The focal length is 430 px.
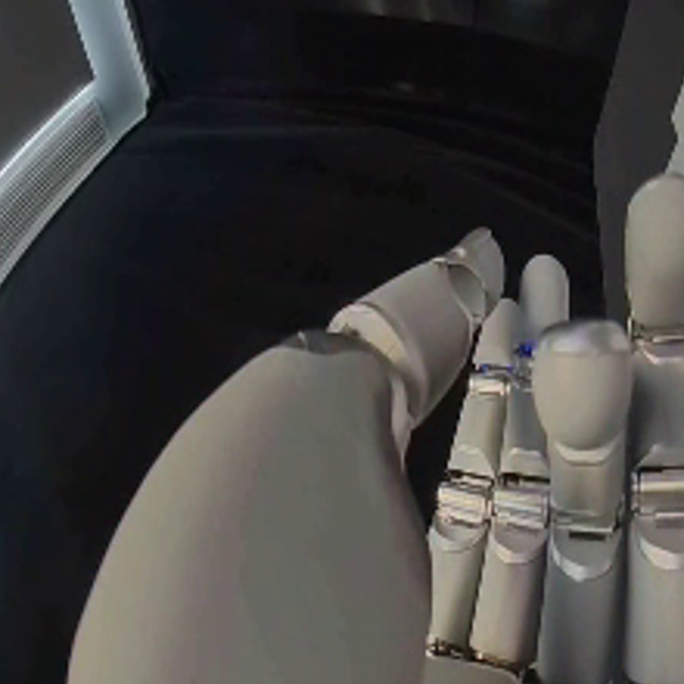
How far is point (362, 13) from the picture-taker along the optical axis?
99.4cm

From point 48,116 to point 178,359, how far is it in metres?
1.04

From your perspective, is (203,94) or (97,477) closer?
(97,477)

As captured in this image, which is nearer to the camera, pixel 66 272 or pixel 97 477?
pixel 97 477

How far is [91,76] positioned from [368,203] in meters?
1.12

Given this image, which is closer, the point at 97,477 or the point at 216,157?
the point at 97,477

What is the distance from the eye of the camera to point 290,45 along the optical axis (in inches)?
44.75

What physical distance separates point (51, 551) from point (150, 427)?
32.7 cm

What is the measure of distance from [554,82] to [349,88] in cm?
56.4

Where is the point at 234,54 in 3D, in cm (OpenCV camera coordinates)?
(-34.1, -71.8, 122.0)

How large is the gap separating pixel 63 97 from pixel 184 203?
2.280 feet

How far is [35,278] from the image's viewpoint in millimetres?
1189

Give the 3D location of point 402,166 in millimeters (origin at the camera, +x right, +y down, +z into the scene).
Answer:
(148, -363, 1060)

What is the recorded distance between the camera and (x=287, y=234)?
1.02 m

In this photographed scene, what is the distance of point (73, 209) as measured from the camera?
4.274ft

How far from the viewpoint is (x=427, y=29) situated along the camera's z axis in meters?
0.96

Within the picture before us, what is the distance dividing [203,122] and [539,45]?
1014 millimetres

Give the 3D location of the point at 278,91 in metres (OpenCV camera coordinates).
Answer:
(-0.208, -0.633, 1.276)

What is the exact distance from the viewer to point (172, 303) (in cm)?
100.2

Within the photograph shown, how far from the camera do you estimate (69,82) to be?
1274 millimetres

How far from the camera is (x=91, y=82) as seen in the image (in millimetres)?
1310
